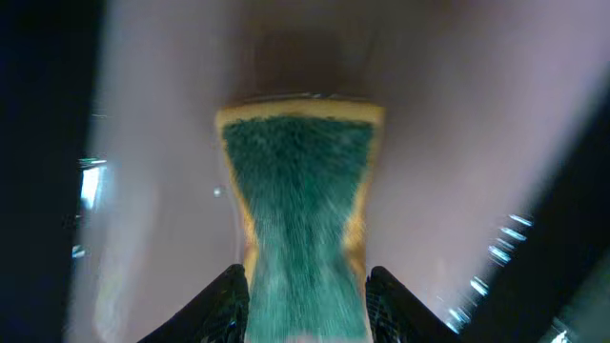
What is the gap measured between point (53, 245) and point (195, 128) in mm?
84

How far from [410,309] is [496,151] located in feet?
0.296

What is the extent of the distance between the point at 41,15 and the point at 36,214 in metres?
0.078

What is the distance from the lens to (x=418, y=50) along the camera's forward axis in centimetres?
11.1

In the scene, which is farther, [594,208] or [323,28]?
[594,208]

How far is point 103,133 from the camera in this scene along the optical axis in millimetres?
118

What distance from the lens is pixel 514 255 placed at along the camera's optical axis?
0.143 meters

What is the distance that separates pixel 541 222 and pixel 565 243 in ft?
0.054

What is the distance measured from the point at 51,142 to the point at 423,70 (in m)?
0.143

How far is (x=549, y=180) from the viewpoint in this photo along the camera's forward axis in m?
0.131

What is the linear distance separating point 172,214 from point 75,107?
0.054 metres

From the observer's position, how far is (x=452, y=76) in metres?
0.115

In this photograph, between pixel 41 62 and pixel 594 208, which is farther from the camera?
pixel 594 208

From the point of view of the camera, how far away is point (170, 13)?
0.343 ft

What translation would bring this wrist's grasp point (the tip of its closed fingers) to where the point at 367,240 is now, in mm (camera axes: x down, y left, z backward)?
(-3, -28, -43)

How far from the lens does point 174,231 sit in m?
0.133

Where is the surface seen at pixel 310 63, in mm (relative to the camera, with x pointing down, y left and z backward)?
(-39, -1, -112)

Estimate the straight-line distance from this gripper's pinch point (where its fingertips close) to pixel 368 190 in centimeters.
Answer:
5.1

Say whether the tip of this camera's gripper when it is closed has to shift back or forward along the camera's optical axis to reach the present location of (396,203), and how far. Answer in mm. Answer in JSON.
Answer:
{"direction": "forward", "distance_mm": 38}

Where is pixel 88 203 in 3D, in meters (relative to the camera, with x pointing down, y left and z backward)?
(0.013, 0.091, -0.127)

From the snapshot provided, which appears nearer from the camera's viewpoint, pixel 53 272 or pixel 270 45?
pixel 270 45

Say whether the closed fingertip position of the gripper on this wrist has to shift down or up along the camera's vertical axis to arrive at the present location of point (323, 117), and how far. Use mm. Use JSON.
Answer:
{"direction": "up", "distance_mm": 51}

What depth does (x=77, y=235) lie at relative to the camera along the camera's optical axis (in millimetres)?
132

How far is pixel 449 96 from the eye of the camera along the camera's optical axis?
0.386 ft

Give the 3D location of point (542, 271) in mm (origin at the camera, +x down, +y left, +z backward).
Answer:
(47, -111, -144)
